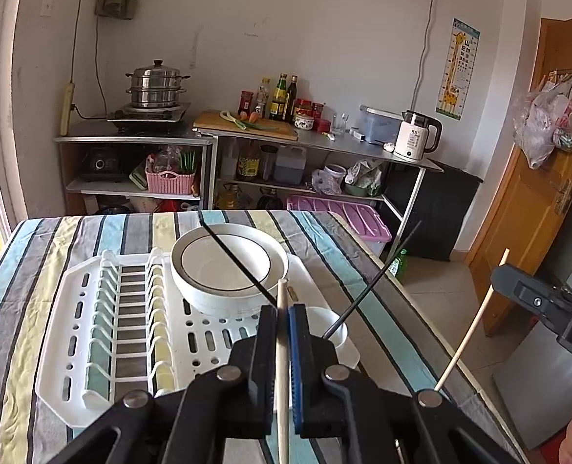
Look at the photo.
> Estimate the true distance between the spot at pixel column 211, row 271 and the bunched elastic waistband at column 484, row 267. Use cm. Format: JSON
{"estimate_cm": null}
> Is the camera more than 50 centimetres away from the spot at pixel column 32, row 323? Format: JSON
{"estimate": false}
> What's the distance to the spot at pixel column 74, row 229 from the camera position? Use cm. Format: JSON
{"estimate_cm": 47.8}
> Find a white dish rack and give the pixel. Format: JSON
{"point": [90, 340]}
